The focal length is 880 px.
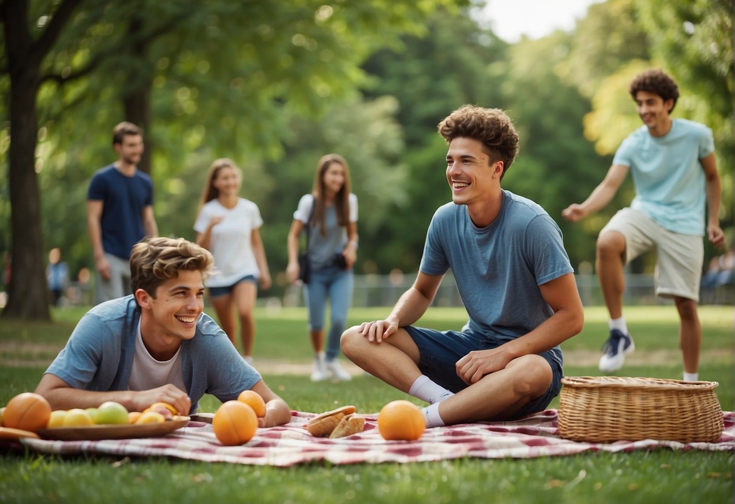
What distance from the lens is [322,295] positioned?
949 centimetres

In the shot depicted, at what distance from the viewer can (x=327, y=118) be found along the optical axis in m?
39.7

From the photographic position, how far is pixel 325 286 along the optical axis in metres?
9.53

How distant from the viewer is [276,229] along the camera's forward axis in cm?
4069

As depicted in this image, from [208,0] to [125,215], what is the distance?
765 cm

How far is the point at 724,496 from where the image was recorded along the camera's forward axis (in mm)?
3283

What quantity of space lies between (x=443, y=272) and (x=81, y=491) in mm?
2640

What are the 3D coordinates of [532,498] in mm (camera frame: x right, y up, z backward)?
(594, -886, -3152)

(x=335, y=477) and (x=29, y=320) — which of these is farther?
(x=29, y=320)

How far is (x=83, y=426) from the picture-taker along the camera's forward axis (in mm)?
4004

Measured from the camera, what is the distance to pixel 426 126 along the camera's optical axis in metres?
45.2

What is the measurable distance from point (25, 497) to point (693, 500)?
8.05 ft

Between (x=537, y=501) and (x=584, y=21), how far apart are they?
35.5 m

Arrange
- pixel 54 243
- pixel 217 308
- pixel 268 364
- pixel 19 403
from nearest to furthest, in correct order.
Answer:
pixel 19 403
pixel 217 308
pixel 268 364
pixel 54 243

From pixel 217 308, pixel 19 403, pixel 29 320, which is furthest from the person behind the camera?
pixel 29 320

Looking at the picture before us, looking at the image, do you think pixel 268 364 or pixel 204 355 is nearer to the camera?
pixel 204 355

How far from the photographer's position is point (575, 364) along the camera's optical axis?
10.6 m

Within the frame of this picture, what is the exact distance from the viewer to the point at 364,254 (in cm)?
4466

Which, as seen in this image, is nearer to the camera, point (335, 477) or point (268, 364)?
point (335, 477)

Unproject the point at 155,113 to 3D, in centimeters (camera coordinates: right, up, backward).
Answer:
(-452, 295, -1873)

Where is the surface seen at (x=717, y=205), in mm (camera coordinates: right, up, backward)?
(2887, 387, -7238)

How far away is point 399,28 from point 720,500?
15666 mm

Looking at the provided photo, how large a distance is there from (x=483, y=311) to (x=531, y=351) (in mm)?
464
